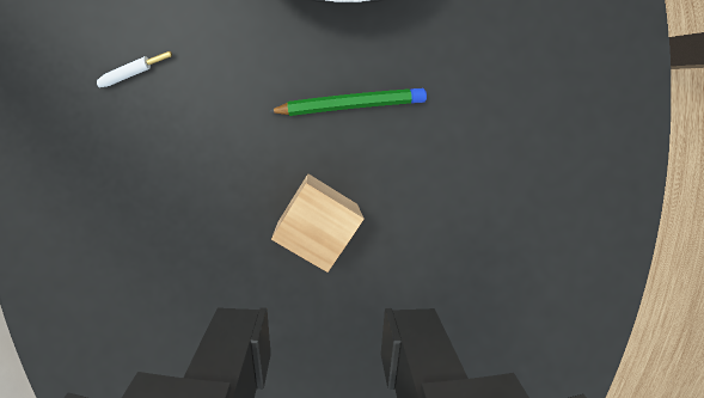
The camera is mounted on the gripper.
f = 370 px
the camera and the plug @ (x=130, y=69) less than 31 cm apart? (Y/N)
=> Y
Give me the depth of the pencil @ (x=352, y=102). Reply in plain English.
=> That's 22.0 cm.
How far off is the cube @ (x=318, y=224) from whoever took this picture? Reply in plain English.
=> 20.4 cm or so.
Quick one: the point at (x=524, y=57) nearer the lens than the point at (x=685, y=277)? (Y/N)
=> Y
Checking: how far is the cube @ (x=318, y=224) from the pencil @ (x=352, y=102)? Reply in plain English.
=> approx 7.7 cm
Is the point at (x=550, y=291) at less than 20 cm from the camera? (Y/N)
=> N
